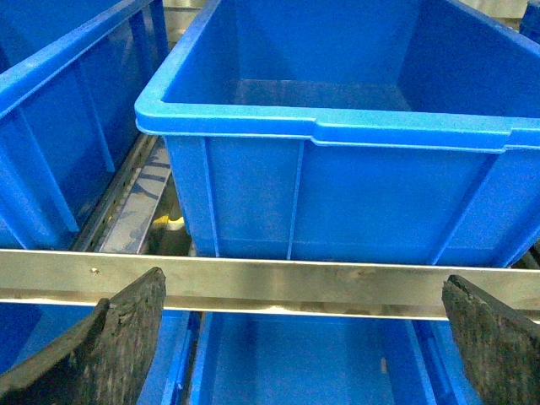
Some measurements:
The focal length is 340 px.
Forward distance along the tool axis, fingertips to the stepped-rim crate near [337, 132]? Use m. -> 0.11 meters
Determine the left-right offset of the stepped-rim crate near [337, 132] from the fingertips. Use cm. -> 3 centimeters right
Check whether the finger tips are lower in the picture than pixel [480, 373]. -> no
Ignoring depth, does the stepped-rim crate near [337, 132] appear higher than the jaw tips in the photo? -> yes
